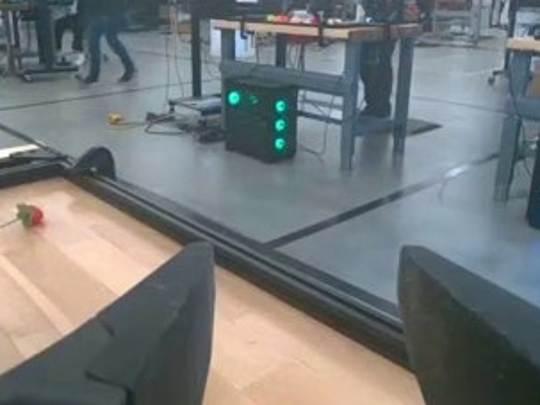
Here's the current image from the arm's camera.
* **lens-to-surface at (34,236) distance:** 0.627 m
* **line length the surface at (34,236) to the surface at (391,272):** 1.641 m
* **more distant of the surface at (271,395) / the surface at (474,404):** The surface at (271,395)
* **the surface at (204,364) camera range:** 0.094 m
